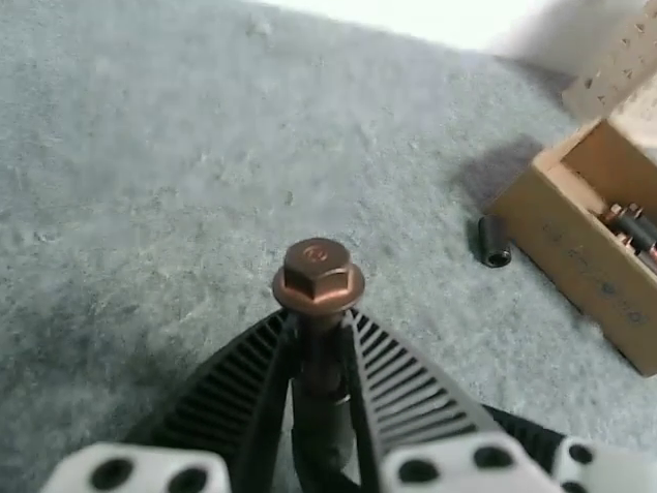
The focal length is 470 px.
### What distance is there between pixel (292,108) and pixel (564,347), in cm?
23.0

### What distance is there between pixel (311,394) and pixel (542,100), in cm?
47.4

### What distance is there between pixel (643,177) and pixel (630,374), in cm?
18.7

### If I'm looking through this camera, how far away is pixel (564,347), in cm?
28.0

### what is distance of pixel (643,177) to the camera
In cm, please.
39.1

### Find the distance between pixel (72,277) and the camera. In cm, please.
19.1

